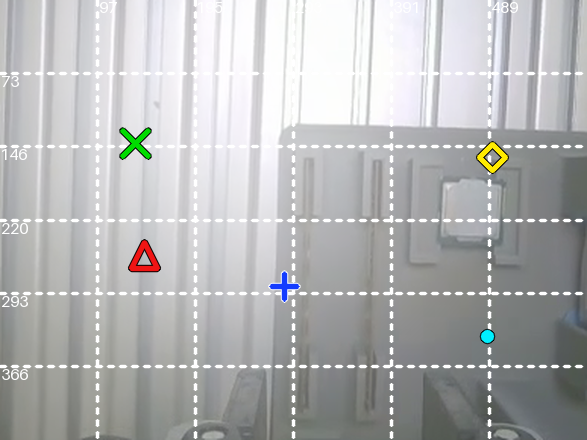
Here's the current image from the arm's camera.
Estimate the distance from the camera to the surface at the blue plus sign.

338 mm

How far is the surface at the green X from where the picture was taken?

340 mm

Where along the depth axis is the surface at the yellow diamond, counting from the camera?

330 mm

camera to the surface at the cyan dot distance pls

339 mm

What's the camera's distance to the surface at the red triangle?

346 mm

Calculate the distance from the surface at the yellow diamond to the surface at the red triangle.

204 mm

